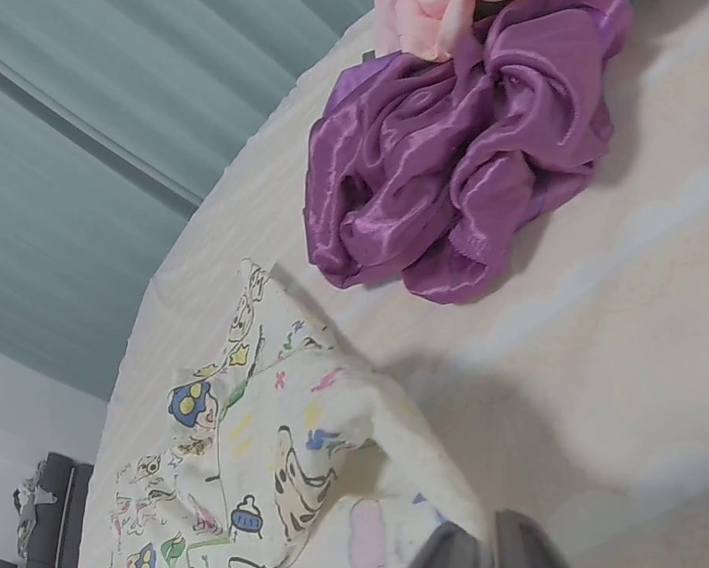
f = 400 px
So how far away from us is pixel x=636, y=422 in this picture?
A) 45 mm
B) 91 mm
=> B
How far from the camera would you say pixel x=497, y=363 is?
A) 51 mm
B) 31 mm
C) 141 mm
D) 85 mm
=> C
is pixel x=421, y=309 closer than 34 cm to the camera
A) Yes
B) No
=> A
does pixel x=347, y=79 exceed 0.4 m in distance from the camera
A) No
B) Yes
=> A
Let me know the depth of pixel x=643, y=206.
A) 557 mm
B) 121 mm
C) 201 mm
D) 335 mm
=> B
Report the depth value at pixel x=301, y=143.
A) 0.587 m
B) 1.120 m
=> A
